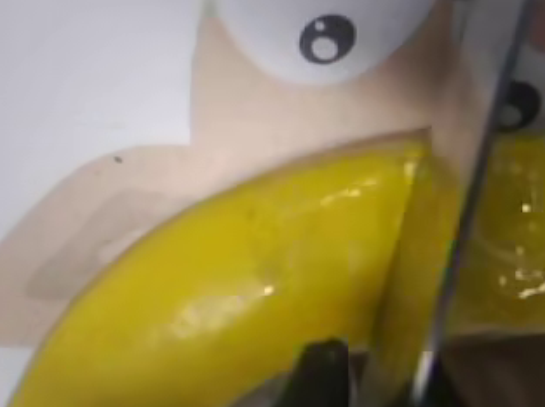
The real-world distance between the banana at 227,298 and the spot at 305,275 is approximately 0.5 inches.
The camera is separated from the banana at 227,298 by 4.9 inches.
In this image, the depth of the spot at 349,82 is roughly 6.0 inches.
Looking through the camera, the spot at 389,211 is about 4.8 inches away.
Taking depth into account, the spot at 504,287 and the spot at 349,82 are 2.0 inches apart.
